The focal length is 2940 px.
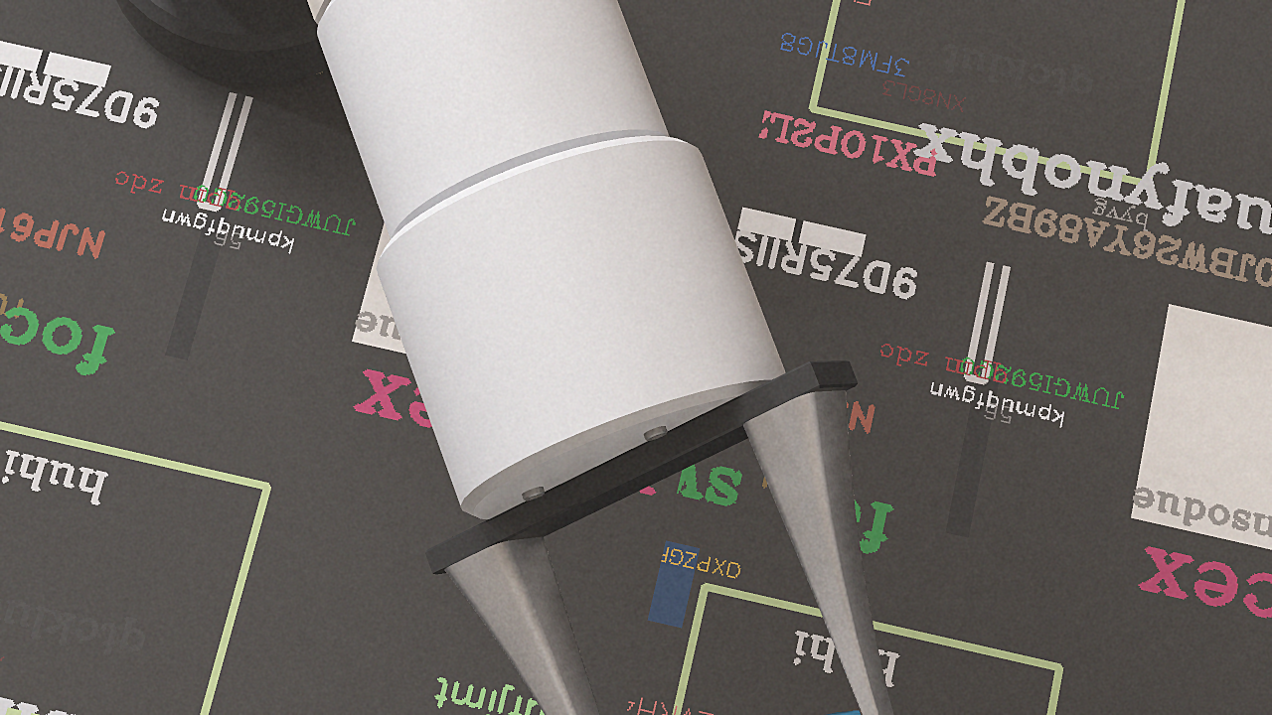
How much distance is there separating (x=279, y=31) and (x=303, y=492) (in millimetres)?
155

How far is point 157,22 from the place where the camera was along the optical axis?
0.988 metres

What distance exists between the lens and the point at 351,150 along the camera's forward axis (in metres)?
1.010

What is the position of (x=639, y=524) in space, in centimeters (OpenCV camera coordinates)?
(0.1, 5.5, 97.2)

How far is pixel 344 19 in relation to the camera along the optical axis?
2.101 feet

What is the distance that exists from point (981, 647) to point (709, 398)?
1.234ft

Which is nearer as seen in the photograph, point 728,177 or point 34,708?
point 34,708

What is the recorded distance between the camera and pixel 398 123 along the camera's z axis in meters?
0.631

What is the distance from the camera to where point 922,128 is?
1020mm

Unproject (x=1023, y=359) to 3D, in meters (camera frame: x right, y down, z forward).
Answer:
(0.131, 0.001, 0.995)

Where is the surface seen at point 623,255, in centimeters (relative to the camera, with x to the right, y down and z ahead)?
(-0.3, -2.1, 61.2)

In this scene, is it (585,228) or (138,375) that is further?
(138,375)

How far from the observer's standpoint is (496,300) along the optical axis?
61.2 cm

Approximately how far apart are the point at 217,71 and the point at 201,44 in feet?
0.067

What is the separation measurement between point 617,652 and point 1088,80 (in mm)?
263

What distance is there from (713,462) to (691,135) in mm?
118

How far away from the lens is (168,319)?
3.242 ft

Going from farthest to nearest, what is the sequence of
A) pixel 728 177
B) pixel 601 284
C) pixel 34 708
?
pixel 728 177, pixel 34 708, pixel 601 284

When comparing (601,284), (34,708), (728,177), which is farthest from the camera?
(728,177)

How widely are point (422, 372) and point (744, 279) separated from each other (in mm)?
72

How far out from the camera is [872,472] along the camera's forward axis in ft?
3.216

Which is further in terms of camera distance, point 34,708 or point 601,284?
point 34,708

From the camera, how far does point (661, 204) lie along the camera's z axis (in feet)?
2.036
